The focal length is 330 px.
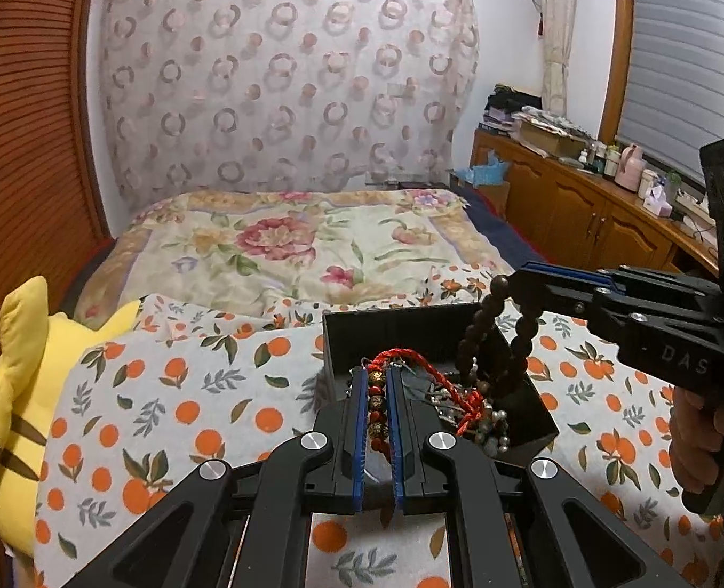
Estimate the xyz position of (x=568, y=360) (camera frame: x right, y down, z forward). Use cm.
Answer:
(20.9, 6.7, 28.2)

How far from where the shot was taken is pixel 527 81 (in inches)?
68.06

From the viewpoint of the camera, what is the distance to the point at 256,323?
0.61 m

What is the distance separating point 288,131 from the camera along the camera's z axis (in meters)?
1.72

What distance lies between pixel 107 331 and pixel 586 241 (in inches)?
67.76

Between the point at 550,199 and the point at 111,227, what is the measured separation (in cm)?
267.7

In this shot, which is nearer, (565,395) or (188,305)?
(565,395)

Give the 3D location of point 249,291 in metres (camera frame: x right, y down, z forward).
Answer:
(-0.272, -0.005, 0.766)

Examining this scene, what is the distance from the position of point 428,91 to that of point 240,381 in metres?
2.04

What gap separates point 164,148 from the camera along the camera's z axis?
5.073 feet

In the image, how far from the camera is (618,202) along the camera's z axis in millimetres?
1060

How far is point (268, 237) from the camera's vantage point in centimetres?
100.9

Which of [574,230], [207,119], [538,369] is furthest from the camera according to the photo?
[207,119]

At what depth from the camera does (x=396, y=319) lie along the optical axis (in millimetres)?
244

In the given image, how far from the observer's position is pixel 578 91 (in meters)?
1.43

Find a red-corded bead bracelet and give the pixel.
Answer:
(378, 407)

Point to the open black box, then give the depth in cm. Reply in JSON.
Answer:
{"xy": [532, 412], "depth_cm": 18.5}

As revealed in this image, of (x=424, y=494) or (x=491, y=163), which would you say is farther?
(x=491, y=163)

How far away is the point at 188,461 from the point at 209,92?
1921 mm
